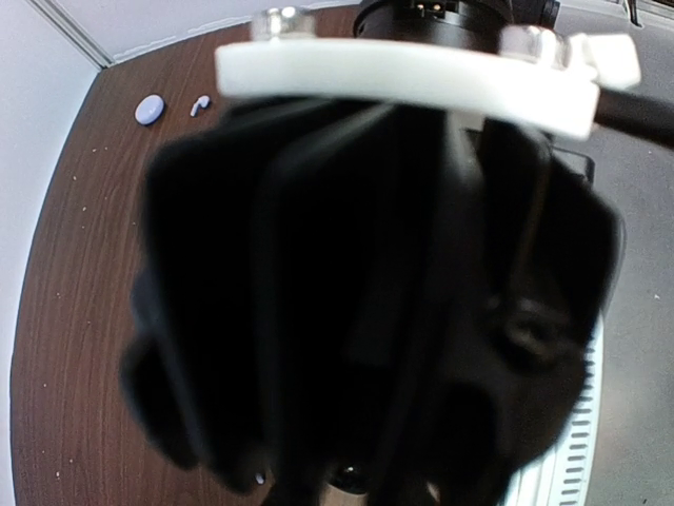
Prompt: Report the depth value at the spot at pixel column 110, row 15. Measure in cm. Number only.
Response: 47.1

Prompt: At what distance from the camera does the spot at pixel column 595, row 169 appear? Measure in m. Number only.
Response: 0.298

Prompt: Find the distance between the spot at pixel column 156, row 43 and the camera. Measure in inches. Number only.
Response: 20.8

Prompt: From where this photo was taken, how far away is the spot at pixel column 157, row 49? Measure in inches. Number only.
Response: 20.3

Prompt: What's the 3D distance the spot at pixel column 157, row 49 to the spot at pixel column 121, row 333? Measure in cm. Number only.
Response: 51.4

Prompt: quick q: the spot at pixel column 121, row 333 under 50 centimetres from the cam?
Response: yes

